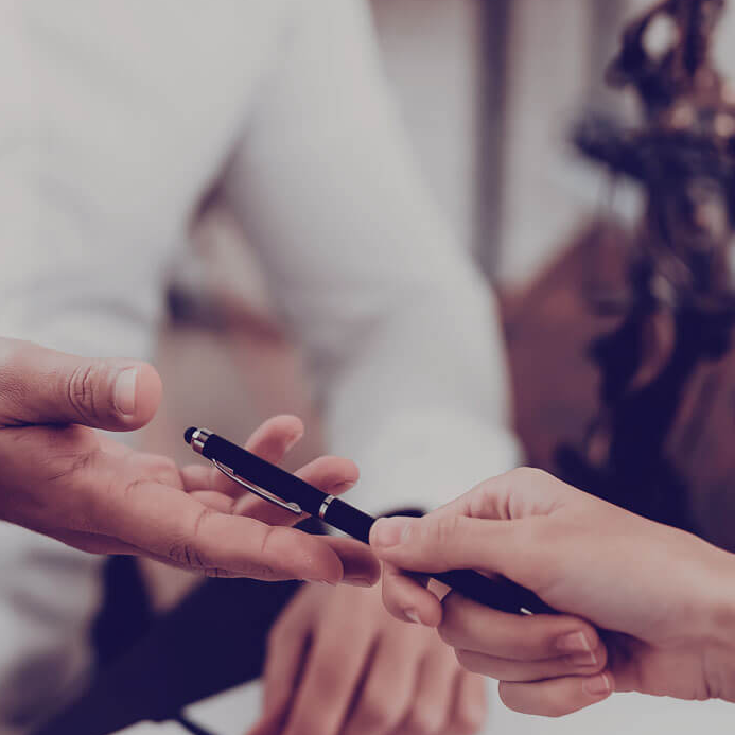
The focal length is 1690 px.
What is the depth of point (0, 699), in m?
0.801
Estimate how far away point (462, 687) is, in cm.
62.1
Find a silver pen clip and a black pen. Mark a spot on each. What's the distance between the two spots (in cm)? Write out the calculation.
Silver pen clip: at (259, 489), depth ≈ 55.1 cm
Black pen: at (347, 519), depth ≈ 54.2 cm
Gap in the image plane ≈ 3.0 cm
Depth gap = 55.1 − 54.2 = 0.9 cm
Straight-line distance = √(gap in the image plane² + depth gap²) = √(3.0² + 0.9²) = 3.1 cm
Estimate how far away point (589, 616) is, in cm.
51.8
